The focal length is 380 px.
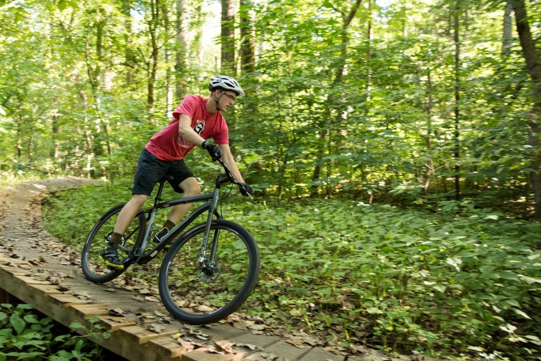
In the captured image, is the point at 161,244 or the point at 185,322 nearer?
the point at 185,322

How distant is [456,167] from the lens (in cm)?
759

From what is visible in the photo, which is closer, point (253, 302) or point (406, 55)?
point (253, 302)

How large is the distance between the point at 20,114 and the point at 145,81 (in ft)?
35.9

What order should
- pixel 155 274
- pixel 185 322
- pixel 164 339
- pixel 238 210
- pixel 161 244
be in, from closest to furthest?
1. pixel 164 339
2. pixel 185 322
3. pixel 161 244
4. pixel 155 274
5. pixel 238 210

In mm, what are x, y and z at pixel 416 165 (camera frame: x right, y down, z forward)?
(2980, -302, 7688)

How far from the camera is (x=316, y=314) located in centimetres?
372

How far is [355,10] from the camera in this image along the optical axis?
9211mm

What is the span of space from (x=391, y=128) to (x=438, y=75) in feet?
6.30

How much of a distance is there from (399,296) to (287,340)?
1.28 m

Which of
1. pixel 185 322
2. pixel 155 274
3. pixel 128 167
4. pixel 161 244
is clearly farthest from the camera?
pixel 128 167

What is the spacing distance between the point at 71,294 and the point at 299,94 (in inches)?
243

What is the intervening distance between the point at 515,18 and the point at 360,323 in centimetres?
521

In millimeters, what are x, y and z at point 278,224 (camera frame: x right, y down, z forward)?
(129, 698, 5926)

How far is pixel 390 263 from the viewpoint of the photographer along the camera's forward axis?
13.3ft

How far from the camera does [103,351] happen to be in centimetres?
309

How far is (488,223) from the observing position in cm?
578

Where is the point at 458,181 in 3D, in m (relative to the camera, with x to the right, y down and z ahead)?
(3.89, 0.01, 7.80)

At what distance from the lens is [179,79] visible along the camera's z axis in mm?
8984

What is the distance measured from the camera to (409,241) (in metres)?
4.45

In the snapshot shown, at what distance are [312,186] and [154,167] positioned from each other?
6.04 m

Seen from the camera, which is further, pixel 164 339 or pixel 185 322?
pixel 185 322

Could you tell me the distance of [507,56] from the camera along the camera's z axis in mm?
6434
